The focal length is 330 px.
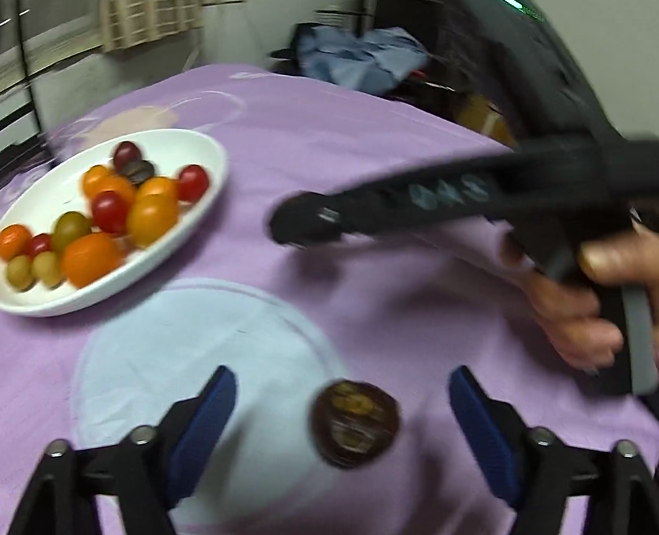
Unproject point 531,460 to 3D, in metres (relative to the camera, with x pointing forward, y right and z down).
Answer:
(0.058, 0.049, 0.046)

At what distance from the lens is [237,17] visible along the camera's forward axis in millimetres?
1000

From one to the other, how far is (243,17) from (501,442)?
1479 mm

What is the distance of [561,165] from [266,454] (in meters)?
0.16

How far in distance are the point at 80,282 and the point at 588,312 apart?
27.5 cm

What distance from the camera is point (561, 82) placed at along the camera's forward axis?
7.6cm

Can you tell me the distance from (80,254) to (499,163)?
0.715 ft

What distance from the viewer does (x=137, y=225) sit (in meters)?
0.19

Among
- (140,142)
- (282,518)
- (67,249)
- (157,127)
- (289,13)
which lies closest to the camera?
(282,518)

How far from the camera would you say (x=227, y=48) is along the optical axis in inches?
41.73

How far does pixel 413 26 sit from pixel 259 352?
1519mm

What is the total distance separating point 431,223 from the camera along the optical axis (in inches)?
3.56

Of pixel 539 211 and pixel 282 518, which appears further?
pixel 282 518

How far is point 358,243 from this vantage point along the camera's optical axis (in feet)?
0.77

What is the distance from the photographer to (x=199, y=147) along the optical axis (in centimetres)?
29.4

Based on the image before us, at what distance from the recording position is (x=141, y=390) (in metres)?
0.15

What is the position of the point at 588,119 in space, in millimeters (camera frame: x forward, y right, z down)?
(73, 82, -49)

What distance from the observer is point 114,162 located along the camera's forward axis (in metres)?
0.27

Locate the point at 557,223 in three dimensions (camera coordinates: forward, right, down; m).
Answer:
(0.109, 0.091, -0.019)

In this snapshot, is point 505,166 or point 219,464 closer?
point 505,166

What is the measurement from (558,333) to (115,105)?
68.6cm

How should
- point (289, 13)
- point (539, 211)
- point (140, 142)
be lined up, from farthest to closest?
point (289, 13) > point (140, 142) > point (539, 211)

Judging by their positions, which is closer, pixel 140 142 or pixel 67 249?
pixel 67 249
